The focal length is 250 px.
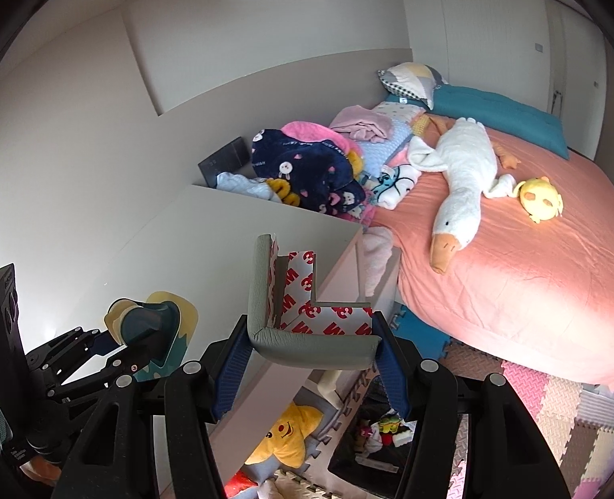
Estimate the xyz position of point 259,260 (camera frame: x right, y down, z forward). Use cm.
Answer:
(-2.2, 0.5, 11.2)

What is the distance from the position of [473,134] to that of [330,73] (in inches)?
26.83

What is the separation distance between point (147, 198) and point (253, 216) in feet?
1.059

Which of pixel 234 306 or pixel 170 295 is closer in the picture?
pixel 170 295

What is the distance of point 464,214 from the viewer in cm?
57.8

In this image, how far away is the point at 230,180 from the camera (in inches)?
25.66

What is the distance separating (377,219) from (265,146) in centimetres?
40.2

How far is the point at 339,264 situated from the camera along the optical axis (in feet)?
1.080

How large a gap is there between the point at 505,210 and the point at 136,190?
1.147 metres

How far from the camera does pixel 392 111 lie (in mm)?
1183

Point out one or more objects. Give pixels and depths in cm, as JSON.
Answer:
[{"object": "pink sheet", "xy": [511, 268], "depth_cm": 53.4}, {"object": "white goose plush", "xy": [459, 180], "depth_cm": 68.4}, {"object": "yellow star plush", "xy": [287, 432], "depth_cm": 68.3}]

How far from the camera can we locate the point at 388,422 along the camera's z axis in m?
0.668

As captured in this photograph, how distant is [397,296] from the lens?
2.973ft

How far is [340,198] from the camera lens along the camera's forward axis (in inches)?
23.65

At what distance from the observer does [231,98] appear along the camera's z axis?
603mm

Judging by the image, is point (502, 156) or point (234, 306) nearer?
point (234, 306)

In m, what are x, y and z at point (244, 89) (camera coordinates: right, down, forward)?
(-0.193, -0.496, 0.624)

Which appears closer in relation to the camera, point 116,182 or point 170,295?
point 170,295
